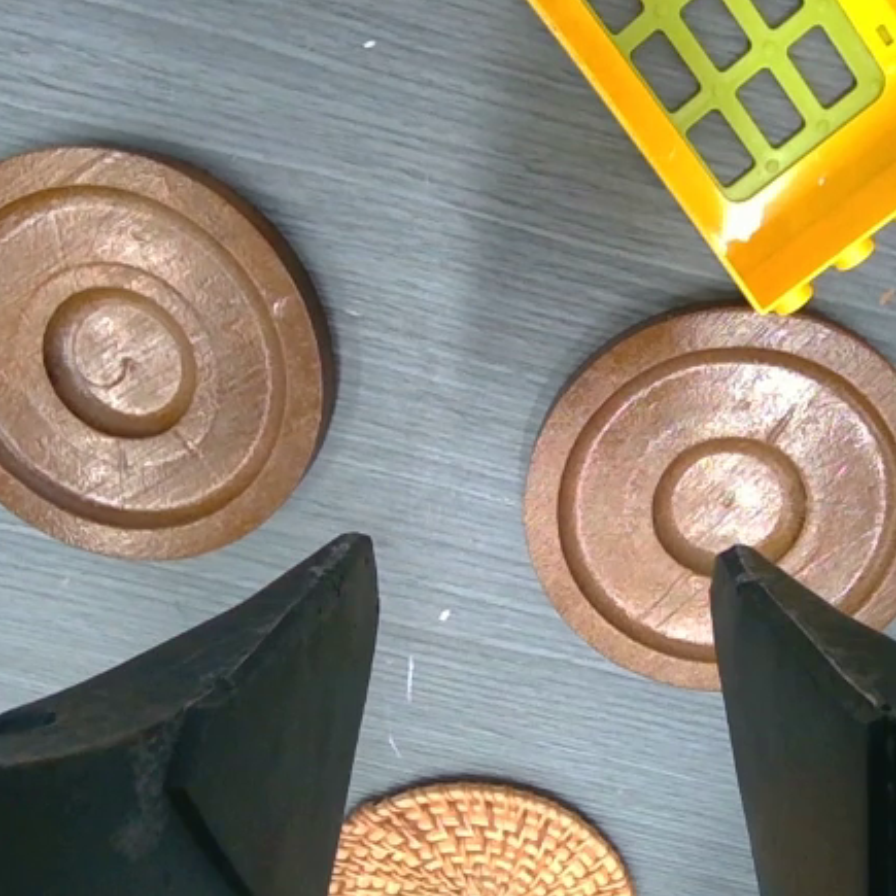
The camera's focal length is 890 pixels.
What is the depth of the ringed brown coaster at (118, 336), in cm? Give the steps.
Physical span: about 10.8 cm
Opposite edges: (118, 151), (118, 555)
Span in pixels = 555 - 151 = 404 px
Depth = focal length * physical span / span in pixels = 890 * 10.8 / 404 = 23.8 cm
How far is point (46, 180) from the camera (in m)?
0.213
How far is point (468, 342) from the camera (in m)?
0.231
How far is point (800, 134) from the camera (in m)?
0.207
